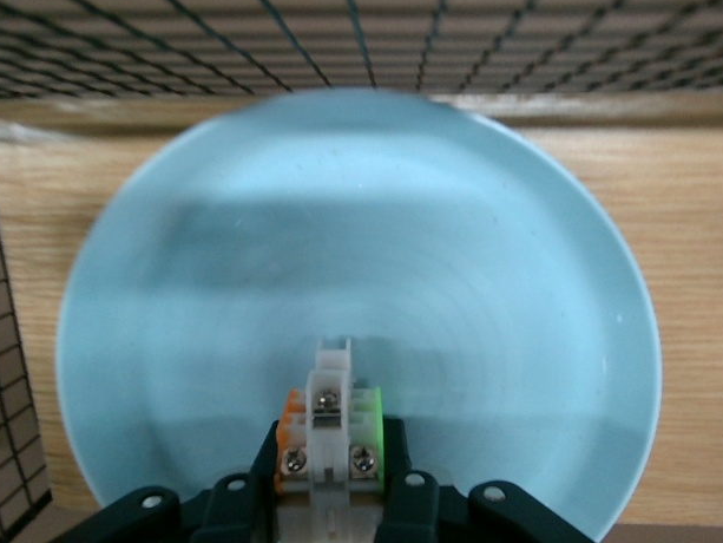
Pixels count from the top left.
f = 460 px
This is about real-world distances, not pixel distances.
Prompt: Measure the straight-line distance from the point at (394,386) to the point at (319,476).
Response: Roughly 0.05 meters.

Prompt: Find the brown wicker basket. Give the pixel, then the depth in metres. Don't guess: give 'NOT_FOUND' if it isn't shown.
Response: NOT_FOUND

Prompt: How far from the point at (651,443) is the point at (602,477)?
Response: Somewhere around 0.02 meters.

